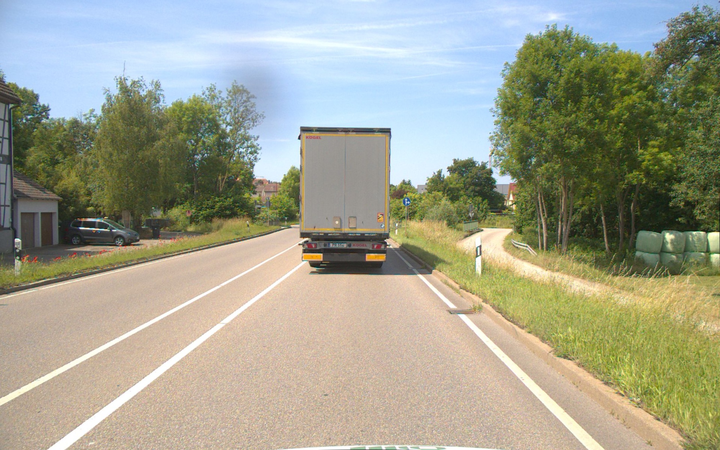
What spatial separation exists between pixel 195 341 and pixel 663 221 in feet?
152

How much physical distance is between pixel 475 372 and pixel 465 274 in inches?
326

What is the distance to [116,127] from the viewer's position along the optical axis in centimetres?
4795

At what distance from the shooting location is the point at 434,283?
15.3 metres

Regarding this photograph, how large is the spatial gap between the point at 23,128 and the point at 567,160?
38.5 meters

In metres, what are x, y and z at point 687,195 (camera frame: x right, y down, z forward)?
(13.32, -1.01, 25.08)

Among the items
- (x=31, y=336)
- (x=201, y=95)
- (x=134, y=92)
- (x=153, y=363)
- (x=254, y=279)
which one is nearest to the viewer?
(x=153, y=363)

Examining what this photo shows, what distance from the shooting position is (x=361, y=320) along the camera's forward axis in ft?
30.9

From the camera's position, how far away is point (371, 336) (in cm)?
817

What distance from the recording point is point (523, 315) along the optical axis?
8.47m

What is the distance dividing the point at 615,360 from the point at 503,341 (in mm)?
2207

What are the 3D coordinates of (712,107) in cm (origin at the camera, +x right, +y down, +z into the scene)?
(1444, -450, 2524)

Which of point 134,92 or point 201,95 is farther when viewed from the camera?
point 201,95

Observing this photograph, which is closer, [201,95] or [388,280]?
[388,280]

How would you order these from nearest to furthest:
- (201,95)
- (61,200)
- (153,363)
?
(153,363), (61,200), (201,95)

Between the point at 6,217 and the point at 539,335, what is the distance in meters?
34.1

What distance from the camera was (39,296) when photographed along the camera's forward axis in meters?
12.2

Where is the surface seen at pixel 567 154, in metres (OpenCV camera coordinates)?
(10.94, -3.47, 32.82)

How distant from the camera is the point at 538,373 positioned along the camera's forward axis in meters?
6.28

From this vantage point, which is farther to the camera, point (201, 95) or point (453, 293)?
point (201, 95)

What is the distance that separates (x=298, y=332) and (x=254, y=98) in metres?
66.8

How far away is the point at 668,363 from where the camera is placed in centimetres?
535

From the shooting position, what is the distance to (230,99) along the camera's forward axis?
70.2 meters
